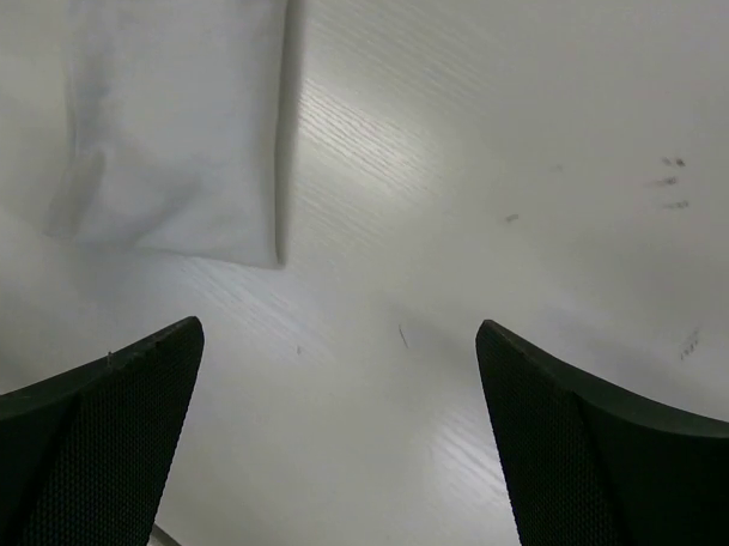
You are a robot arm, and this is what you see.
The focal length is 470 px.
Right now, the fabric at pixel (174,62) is 24.9 cm from the gripper tips.
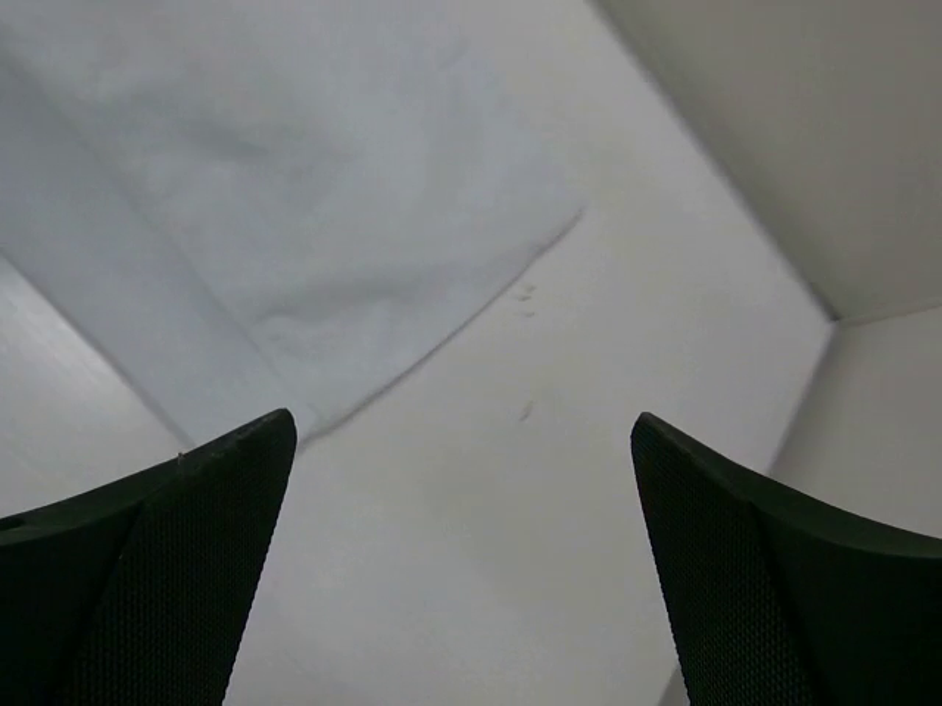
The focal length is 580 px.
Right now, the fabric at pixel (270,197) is 29.0 cm from the gripper tips.
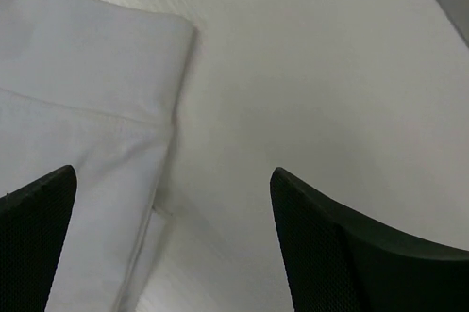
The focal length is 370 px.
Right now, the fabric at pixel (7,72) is 14.2 cm from the gripper tips.
